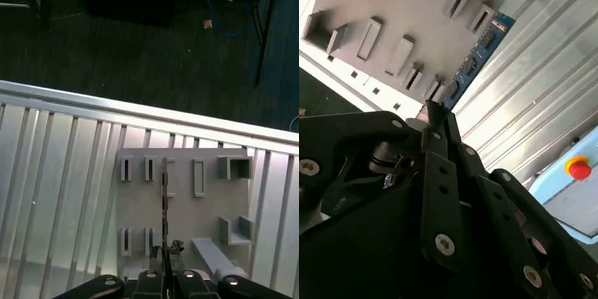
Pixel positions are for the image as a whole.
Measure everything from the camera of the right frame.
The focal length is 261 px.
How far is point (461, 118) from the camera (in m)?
0.24
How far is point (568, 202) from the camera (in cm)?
29.6
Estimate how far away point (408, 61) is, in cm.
20.9
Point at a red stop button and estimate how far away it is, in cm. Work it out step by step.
Pixel: (578, 168)
Opposite edges: (572, 157), (583, 178)
Size in pixels = √((583 - 572)² + (178 - 157)²) = 24 px
Real size ≈ 2.3 cm
Depth = focal length · real size / size in pixels = 261 · 2.3 / 24 = 25.0 cm
